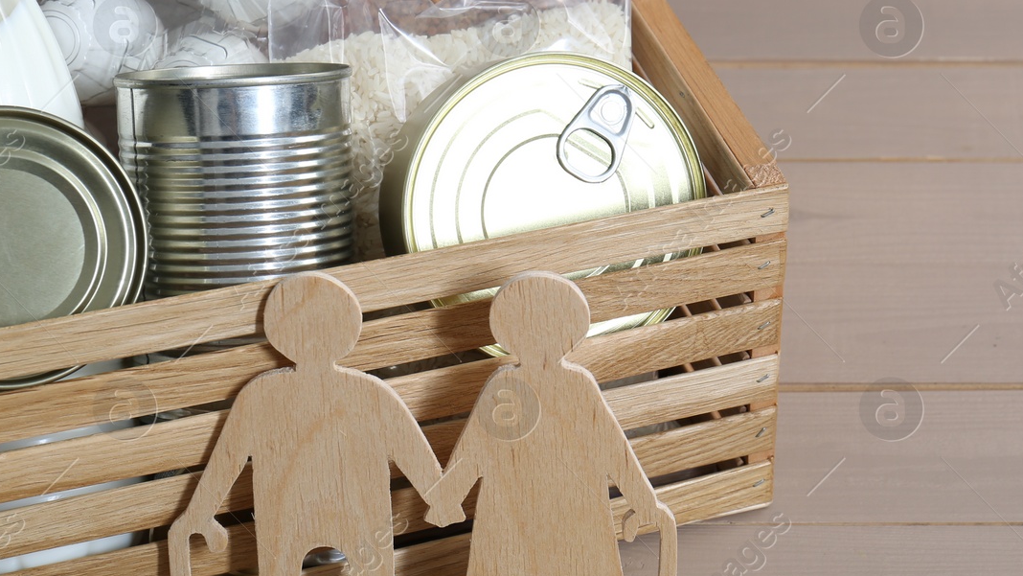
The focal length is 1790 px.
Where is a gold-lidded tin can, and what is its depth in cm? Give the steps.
Pixel: (536, 161)
Opposite edges: (383, 179), (693, 139)
Size in the image = sqrt((693 - 383)**2 + (179 - 139)**2) = 313 px
Actual size ~ 10.5 cm
Distance = focal length * actual size / size in the image = 1790 * 10.5 / 313 = 60.0 cm
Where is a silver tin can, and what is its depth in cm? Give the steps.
Pixel: (238, 172)
Opposite edges: (122, 141), (352, 199)
Size in the image = sqrt((352 - 122)**2 + (199 - 141)**2) = 237 px
Actual size ~ 7.5 cm
Distance = focal length * actual size / size in the image = 1790 * 7.5 / 237 = 56.6 cm
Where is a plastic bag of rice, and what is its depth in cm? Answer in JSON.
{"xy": [457, 44], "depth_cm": 65.8}
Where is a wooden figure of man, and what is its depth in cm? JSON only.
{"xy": [309, 472], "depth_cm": 54.4}
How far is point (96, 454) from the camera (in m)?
0.54
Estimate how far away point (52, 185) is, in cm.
55.5
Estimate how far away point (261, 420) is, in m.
0.54
